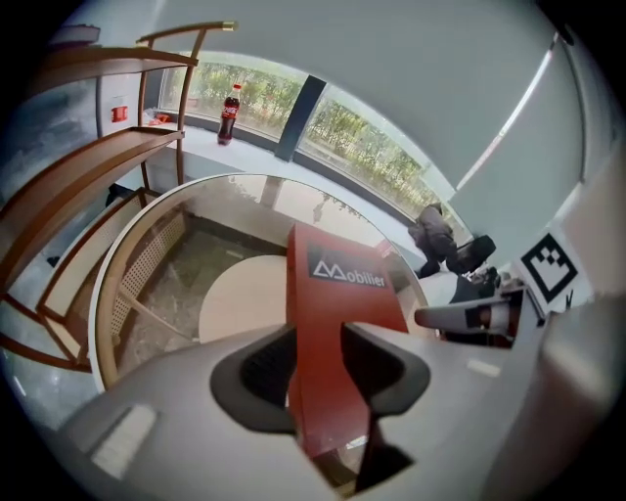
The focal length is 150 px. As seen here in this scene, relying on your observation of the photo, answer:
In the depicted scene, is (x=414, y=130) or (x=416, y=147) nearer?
(x=414, y=130)

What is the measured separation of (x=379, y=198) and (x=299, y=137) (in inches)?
20.66

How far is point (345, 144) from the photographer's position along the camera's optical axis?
654 mm

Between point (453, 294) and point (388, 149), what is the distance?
863 millimetres

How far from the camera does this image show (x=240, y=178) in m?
0.280

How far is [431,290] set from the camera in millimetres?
634

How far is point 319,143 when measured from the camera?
0.655 metres

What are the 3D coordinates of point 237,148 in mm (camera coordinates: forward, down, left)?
(501, -426, 338)

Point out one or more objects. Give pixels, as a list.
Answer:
- book (336, 314)
- cola bottle (228, 115)

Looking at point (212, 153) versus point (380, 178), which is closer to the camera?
point (212, 153)

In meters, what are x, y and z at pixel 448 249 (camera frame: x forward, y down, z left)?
(0.659, -0.005, -0.719)

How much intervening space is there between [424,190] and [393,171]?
0.259m

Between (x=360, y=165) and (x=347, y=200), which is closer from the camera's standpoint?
(x=347, y=200)

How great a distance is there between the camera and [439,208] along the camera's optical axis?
77.8cm

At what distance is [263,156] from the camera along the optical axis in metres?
0.552

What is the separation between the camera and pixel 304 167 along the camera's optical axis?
66.8 centimetres

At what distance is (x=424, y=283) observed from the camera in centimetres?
66.9

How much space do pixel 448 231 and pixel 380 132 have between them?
0.664 metres
